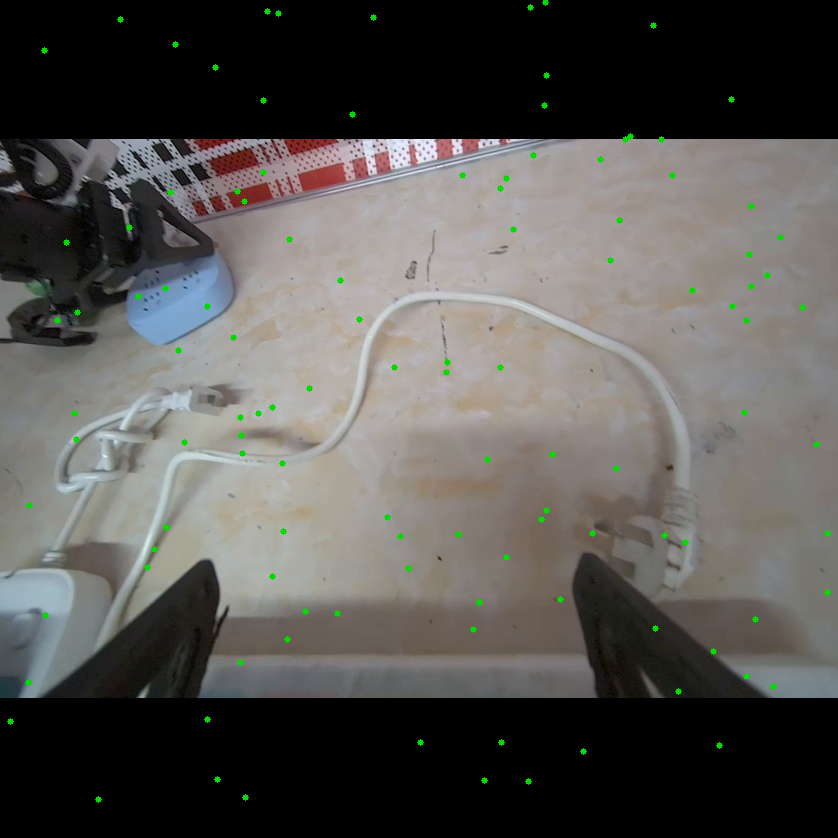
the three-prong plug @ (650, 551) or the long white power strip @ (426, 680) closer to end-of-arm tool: long white power strip
